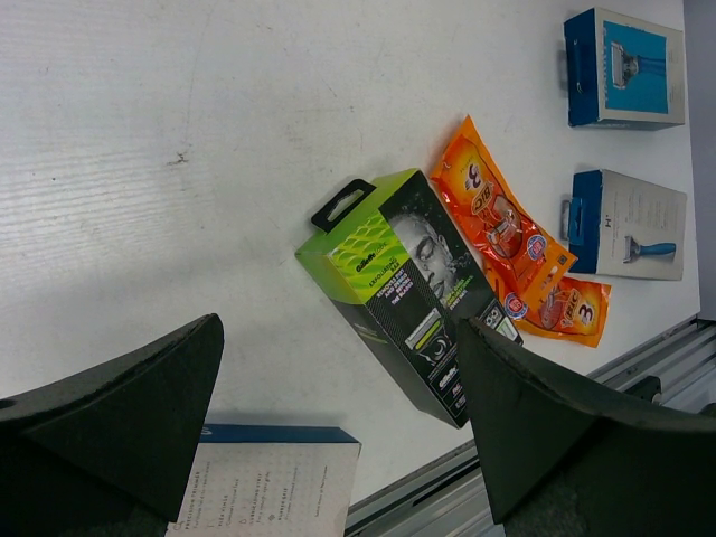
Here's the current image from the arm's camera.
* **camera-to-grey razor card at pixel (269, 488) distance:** 28 centimetres
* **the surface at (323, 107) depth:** 33 centimetres
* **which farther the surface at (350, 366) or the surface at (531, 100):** The surface at (531, 100)
